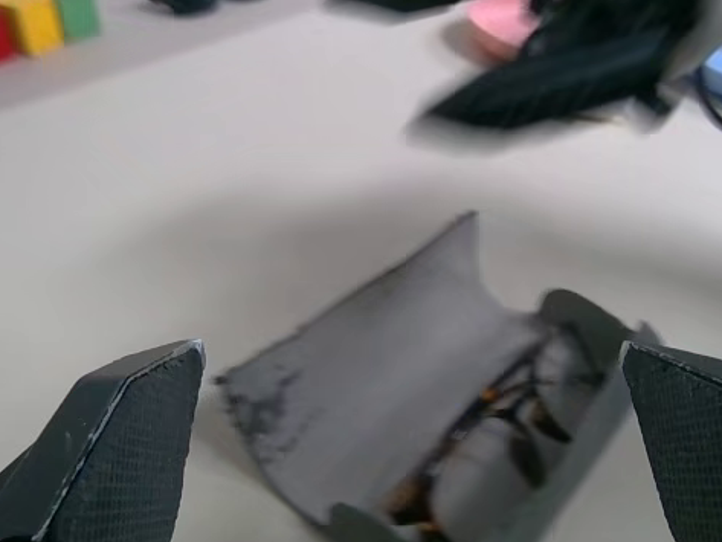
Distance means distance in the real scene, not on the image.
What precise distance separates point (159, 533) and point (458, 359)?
7.81 inches

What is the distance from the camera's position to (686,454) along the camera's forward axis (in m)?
0.082

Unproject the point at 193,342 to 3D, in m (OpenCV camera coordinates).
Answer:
(-0.028, 0.012, 0.100)

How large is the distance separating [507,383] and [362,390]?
0.062m

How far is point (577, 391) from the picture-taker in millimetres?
245

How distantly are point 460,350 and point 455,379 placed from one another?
0.017 meters

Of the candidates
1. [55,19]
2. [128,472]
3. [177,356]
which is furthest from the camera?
[55,19]

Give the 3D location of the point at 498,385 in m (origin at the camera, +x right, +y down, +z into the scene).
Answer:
(0.058, 0.049, 0.253)

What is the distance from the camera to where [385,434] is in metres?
0.230

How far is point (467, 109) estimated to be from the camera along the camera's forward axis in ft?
0.552

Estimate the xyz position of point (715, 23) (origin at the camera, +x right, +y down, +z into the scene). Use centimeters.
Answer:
(11.2, -7.9, 19.5)

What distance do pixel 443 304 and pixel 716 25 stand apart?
151 millimetres

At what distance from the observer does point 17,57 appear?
0.486 m

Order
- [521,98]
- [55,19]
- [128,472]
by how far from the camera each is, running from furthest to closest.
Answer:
[55,19], [521,98], [128,472]

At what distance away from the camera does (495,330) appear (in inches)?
10.99

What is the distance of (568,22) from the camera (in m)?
0.208

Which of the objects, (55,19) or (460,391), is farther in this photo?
(55,19)

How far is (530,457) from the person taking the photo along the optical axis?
0.730ft

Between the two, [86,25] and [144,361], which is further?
[86,25]

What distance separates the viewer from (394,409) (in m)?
0.240

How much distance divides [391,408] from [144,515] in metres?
0.173

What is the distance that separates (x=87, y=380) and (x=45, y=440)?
1.2 centimetres
